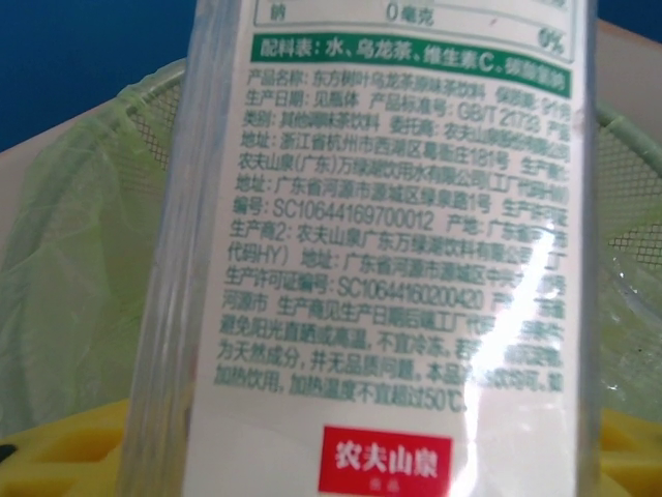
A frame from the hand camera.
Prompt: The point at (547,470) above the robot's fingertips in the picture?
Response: no

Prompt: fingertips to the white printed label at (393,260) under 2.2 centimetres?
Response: no

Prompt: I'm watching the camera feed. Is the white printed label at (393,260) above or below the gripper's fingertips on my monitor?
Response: above

